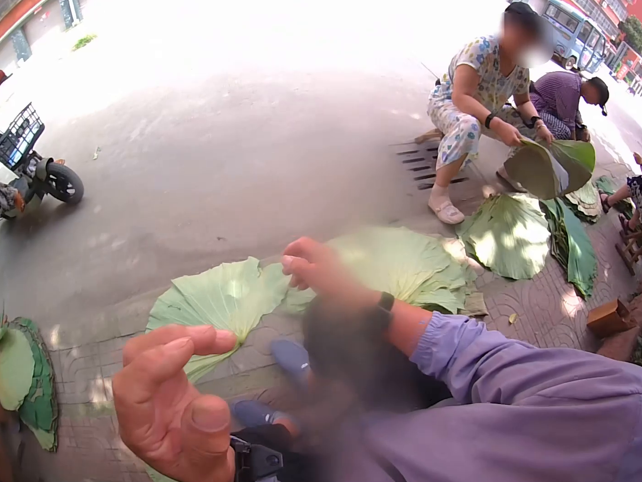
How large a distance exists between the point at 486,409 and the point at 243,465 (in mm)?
243

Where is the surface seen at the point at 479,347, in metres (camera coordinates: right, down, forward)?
(0.217, 0.148, 0.324)

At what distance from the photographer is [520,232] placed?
3.549 ft

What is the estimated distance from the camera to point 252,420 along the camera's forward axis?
679mm

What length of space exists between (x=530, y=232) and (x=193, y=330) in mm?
1458

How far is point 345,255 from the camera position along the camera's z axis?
0.94 m

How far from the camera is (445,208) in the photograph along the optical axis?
1.12 m

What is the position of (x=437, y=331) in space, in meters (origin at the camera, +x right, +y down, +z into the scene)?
(0.166, 0.129, 0.362)

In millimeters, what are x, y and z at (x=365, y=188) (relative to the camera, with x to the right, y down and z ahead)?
(206, -245, 1295)

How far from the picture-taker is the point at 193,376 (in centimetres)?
76.4

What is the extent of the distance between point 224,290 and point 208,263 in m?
0.17

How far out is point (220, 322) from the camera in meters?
0.88

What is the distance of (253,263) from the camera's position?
1.01m

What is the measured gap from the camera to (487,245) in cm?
104.5

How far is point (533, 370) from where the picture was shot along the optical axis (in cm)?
20.9

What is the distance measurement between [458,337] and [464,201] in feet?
3.61
